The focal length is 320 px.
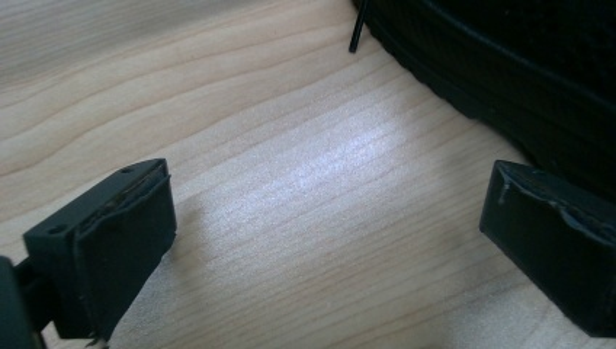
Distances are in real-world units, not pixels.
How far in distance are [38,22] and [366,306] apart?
16.7 cm

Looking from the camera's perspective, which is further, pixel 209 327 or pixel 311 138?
pixel 311 138

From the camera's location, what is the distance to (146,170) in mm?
77

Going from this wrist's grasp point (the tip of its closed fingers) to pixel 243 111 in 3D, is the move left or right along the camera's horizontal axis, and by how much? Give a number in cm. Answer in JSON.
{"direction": "left", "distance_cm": 2.9}

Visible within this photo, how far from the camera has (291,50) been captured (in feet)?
0.425

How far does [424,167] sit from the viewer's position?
114 millimetres

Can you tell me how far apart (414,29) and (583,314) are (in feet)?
0.326

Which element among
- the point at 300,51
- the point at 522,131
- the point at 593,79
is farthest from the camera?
the point at 300,51

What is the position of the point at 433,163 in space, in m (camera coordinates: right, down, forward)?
(0.046, -0.004, 0.114)

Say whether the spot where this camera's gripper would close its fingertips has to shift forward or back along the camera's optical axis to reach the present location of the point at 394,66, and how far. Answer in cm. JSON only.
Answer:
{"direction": "forward", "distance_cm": 2.1}

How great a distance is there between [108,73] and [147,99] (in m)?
0.021

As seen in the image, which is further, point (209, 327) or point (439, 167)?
point (439, 167)

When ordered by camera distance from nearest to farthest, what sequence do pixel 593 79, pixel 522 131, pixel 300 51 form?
pixel 593 79 → pixel 522 131 → pixel 300 51

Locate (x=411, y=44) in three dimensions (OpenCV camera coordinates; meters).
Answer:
(0.040, -0.050, 0.120)

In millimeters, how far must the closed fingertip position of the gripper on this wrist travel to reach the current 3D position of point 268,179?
20

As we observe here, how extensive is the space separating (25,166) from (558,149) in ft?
0.554

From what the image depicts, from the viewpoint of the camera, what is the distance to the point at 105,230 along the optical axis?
0.062 m

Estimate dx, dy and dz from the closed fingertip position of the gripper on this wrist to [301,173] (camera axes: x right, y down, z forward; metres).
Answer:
(-0.007, 0.004, 0.003)

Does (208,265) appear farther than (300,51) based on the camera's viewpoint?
No

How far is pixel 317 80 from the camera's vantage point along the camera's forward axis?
125mm

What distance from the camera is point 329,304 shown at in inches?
3.78

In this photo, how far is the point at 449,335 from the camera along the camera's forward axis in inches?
3.71

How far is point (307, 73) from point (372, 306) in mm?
88

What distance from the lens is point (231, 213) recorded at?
10.5 centimetres

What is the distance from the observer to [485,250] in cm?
10.4

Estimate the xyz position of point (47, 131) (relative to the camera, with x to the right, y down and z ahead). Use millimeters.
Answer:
(-93, -15, 112)

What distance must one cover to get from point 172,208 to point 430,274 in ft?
0.266
